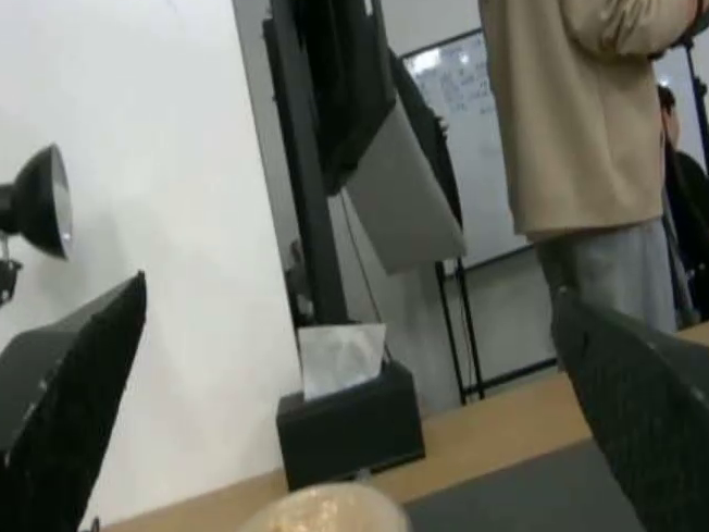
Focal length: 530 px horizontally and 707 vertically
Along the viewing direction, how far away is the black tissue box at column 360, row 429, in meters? Estimated at 0.732 meters.
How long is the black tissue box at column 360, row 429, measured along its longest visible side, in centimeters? close to 19.2 centimeters
